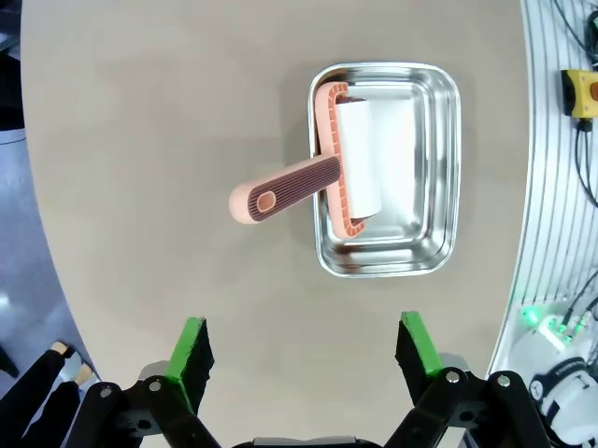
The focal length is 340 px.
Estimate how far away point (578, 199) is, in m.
0.463
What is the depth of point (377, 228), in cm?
34.3
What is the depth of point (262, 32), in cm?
28.3
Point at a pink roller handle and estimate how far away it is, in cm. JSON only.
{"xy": [256, 200], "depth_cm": 18.5}
